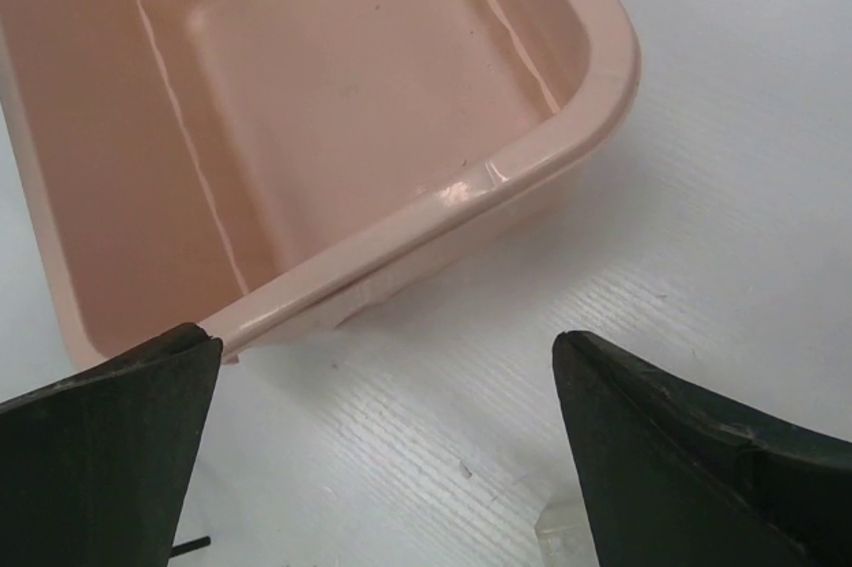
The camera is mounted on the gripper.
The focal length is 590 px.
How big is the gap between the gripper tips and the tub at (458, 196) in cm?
4.7
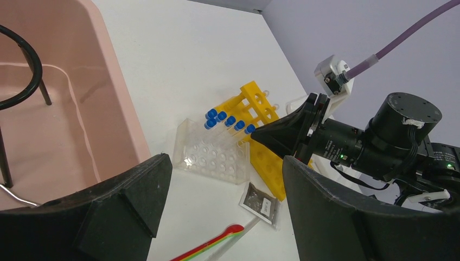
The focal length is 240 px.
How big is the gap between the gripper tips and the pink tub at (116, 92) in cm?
12.1
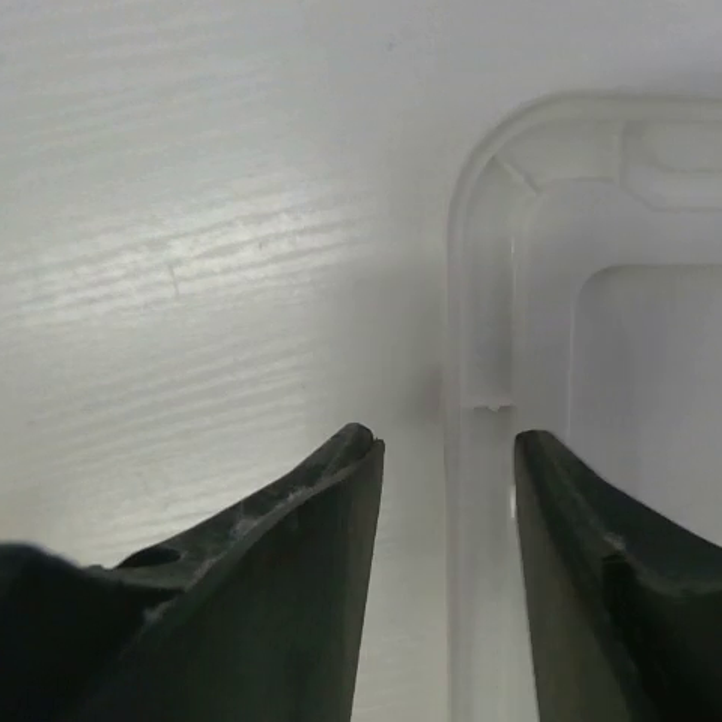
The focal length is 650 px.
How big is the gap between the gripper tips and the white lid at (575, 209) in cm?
7.1
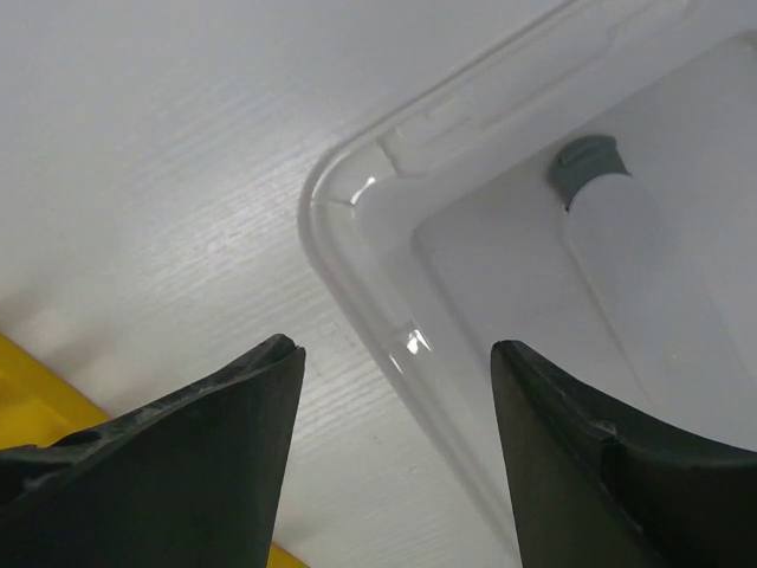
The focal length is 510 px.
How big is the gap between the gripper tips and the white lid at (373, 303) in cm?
7.1
